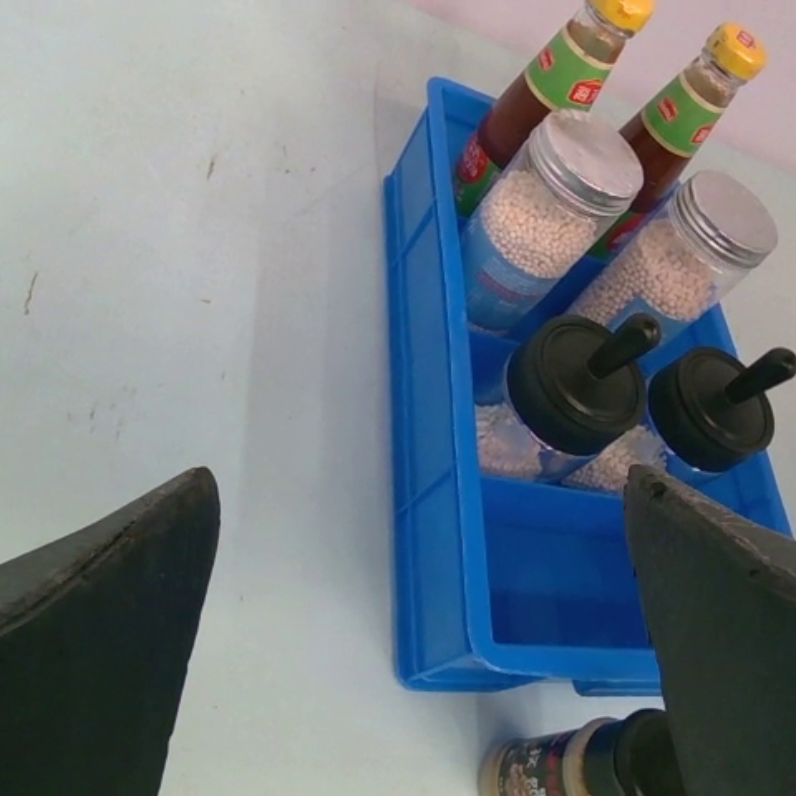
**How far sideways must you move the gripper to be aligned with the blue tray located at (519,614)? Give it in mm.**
Right: 50 mm

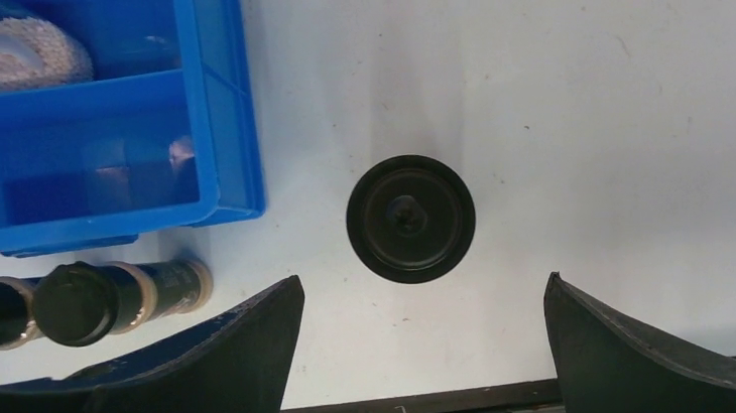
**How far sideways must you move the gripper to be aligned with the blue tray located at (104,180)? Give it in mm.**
Left: 230 mm

